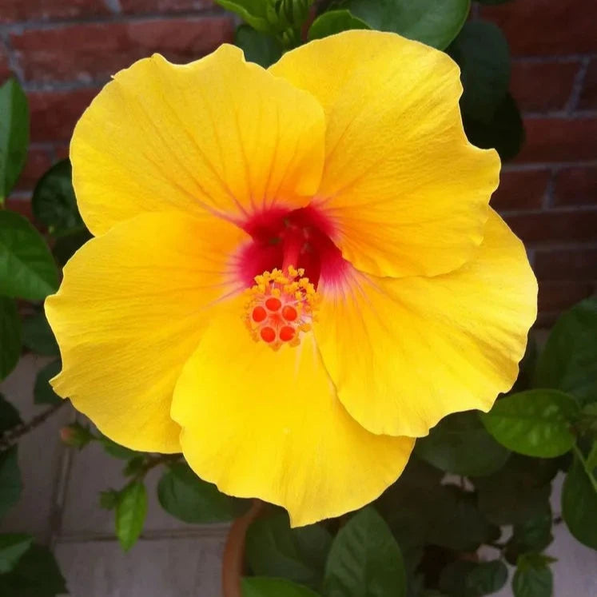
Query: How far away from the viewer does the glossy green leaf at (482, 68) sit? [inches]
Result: Approximately 17.3 in.
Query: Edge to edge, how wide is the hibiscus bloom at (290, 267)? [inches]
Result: Approximately 5.7 in.
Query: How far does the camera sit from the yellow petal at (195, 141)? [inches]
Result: Approximately 12.5 in.
